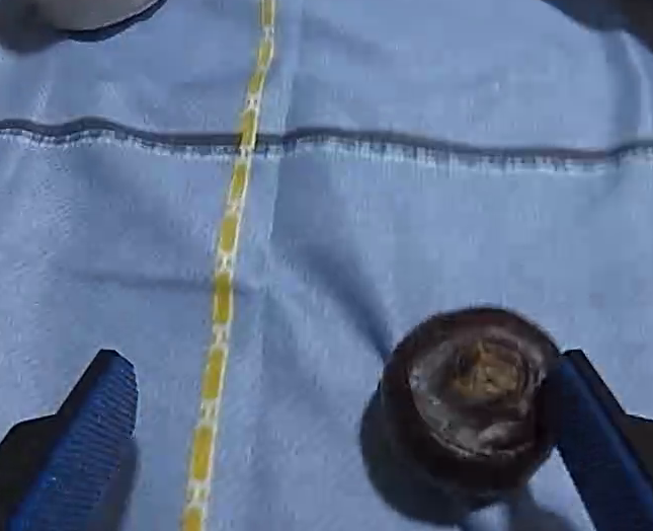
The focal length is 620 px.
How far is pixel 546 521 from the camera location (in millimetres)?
124

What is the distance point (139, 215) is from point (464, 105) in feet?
0.35

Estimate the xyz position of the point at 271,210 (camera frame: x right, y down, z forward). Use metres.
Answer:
(-0.015, -0.015, 0.174)

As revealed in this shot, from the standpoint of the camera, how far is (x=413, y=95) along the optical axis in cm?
19.7

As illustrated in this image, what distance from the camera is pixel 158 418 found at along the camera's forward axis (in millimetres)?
144

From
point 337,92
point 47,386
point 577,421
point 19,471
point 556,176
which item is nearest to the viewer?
point 19,471

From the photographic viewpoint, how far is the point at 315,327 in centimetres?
15.4

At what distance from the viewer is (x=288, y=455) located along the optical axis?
13.7 cm

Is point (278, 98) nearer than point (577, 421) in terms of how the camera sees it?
No

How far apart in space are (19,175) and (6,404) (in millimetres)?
80

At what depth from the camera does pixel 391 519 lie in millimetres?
128

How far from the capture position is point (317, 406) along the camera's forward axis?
0.14 meters

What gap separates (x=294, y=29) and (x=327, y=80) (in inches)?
1.28

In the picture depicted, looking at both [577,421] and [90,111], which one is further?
[90,111]

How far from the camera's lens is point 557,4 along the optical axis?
22.4cm

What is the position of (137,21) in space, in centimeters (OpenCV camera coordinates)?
(-7.8, -9.7, 23.1)

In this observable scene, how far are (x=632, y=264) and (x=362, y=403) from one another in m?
0.08

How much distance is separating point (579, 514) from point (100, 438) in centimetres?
10.1

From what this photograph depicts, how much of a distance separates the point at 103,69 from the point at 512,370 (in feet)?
0.59

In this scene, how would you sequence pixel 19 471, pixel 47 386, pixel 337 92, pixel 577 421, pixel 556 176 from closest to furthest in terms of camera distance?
pixel 19 471 → pixel 577 421 → pixel 47 386 → pixel 556 176 → pixel 337 92

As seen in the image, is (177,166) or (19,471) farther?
(177,166)

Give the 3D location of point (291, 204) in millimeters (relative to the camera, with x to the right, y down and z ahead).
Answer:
(-10, -17, 176)

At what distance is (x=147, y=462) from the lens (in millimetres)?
137
